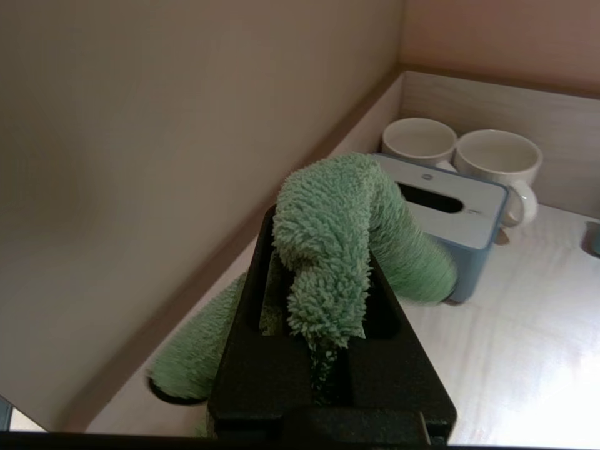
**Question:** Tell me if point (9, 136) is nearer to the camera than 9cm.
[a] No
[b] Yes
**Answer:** [a] No

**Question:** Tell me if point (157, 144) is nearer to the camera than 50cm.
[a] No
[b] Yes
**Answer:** [b] Yes

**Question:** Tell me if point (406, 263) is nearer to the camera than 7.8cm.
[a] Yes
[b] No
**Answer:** [b] No

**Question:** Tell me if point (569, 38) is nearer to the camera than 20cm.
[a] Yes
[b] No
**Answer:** [b] No

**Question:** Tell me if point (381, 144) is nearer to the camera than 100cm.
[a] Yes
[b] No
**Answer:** [a] Yes

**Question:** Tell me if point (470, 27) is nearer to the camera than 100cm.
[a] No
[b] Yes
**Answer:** [b] Yes

